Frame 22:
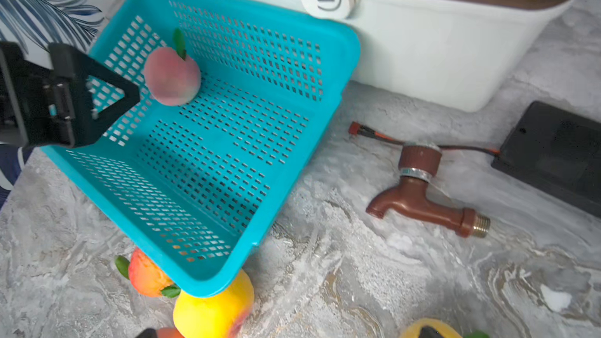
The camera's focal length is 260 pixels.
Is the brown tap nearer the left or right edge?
right
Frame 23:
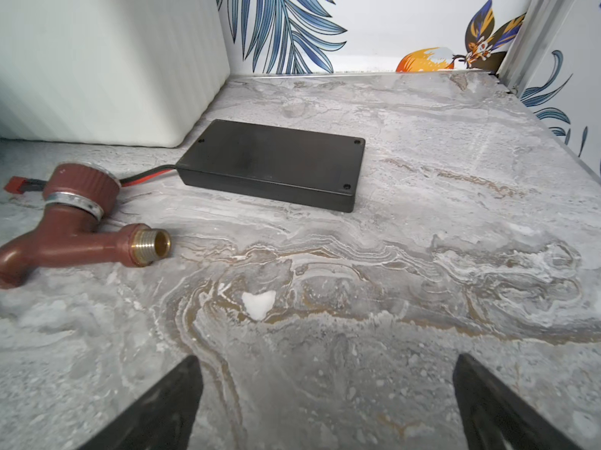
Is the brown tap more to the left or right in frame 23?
left
